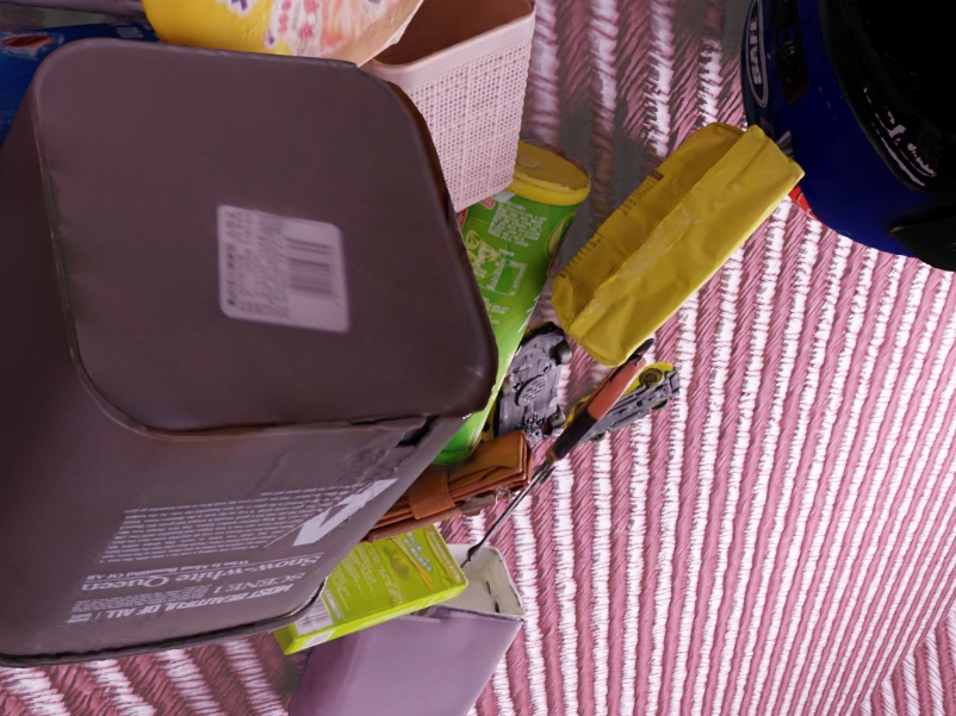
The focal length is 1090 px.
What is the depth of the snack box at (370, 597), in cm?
81.5
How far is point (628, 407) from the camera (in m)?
0.91
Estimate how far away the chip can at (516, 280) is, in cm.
71.3
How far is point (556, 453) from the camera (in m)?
0.81
